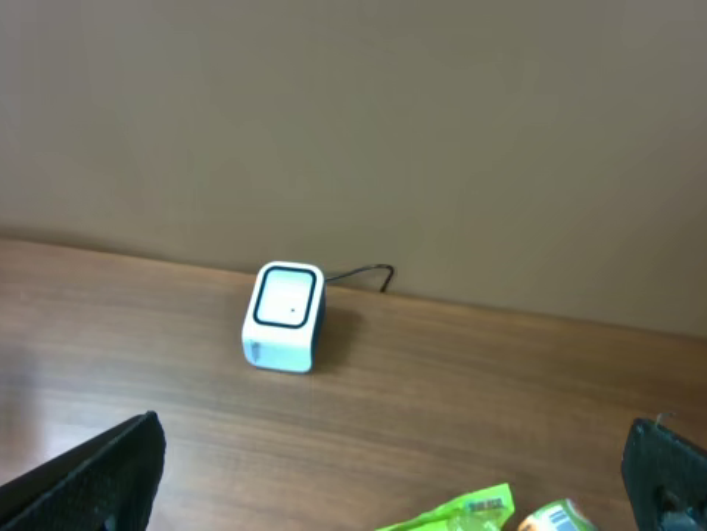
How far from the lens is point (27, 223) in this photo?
83.3 cm

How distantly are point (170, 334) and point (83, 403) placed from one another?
13.0 centimetres

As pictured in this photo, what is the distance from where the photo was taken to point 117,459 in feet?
0.271

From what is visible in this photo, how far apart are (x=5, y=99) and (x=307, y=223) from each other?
0.417 metres

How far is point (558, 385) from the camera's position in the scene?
597 mm

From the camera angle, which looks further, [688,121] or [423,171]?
[423,171]

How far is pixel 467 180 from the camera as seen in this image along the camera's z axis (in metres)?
0.559

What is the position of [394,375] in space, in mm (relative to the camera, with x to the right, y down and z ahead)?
(54, 143, 622)

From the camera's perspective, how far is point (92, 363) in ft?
2.172

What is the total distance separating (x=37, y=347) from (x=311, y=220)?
412 millimetres

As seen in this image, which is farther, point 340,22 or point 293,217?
point 293,217

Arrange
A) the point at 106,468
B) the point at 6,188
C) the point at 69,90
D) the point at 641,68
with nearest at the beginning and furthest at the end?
the point at 106,468 < the point at 641,68 < the point at 69,90 < the point at 6,188

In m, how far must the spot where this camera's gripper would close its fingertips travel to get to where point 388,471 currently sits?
0.481

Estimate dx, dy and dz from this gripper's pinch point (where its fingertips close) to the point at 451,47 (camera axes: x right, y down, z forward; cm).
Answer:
(8.8, -24.6, 36.2)

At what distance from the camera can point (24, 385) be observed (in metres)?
0.643

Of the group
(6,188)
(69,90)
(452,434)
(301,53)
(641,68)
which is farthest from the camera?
(6,188)

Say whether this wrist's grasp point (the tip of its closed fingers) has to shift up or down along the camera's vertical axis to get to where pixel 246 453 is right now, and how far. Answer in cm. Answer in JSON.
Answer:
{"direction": "down", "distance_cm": 18.0}

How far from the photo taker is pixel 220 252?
2.505 feet

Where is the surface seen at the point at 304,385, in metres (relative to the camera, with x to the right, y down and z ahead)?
(-0.061, 0.153, 0.618)

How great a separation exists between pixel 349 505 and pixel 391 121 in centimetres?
41.8

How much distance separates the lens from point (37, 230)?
2.752 ft

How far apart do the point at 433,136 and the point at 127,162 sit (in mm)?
425

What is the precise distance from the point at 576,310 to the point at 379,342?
288mm

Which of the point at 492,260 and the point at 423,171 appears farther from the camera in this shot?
the point at 492,260

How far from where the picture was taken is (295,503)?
1.689 feet

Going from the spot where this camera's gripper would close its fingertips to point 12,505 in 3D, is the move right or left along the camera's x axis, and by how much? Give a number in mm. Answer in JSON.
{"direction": "left", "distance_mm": 51}

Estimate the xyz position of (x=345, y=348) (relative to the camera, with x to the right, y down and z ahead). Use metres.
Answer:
(-0.009, 0.114, 0.657)
